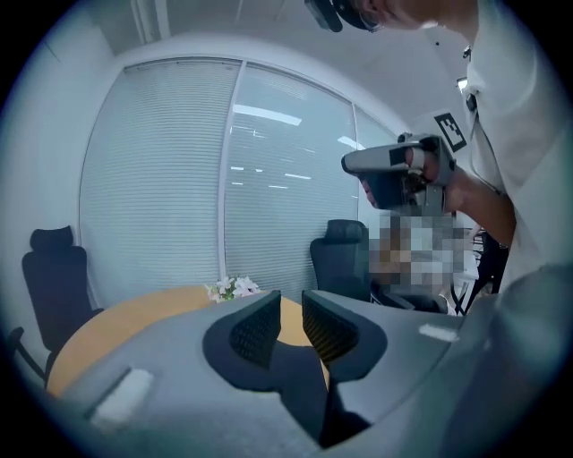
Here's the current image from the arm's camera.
Query: Taking the spot at pixel [182, 178] as the closer one, how much farther is the spot at pixel [301, 152] (centimeters)?
Result: That's about 25.2 cm.
Query: Give an estimate of the distance between the flowers at [230, 288] and the spot at pixel [278, 285]. Use centimeters.
Result: Approximately 49.4 cm.
Query: does the flowers at [230, 288] sit further than 100 cm away from the lens
Answer yes or no.
Result: no
Query: What distance is the spot at pixel [278, 285] from the camera at (centimeters)?
Result: I'd say 90.0 cm.
Query: Could you estimate how far the spot at pixel [186, 217] is from the camera (centimeters)?
Result: Roughly 65.7 cm.
Query: What is the range offset of the spot at pixel [260, 121] behind the spot at pixel [407, 163] (centimeters)?
Result: 61.7 cm, approximately.
